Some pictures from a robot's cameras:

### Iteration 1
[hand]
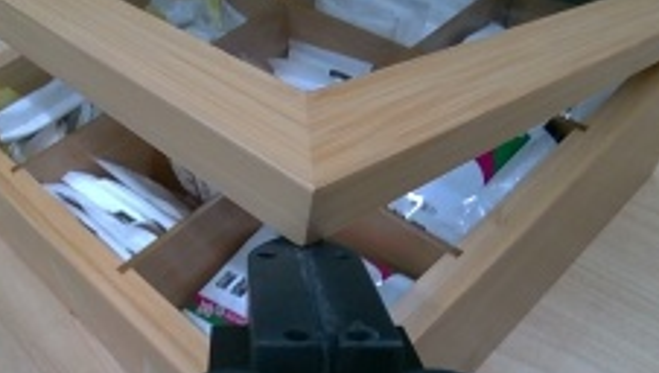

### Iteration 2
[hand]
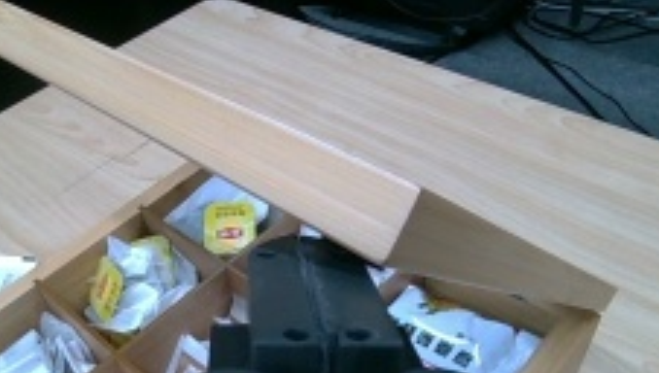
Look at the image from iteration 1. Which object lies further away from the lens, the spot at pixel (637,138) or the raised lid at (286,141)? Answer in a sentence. Of the spot at pixel (637,138) and the raised lid at (286,141), the one with the larger depth is the spot at pixel (637,138).
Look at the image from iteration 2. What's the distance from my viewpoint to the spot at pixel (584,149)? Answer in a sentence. Seen from the camera, the spot at pixel (584,149) lies at a depth of 48.0 cm.
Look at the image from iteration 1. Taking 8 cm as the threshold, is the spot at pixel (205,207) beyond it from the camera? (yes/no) yes
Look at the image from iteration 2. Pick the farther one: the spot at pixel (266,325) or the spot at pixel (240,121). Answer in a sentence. Ranking the spot at pixel (266,325) and the spot at pixel (240,121) by depth, the farther comes out as the spot at pixel (240,121).
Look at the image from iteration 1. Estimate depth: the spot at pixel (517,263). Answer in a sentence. From the lens, the spot at pixel (517,263) is about 20.6 cm away.
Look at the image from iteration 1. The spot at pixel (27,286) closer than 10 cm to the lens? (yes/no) no
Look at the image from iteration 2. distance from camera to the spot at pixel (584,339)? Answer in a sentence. Looking through the camera, the spot at pixel (584,339) is about 27.5 cm away.
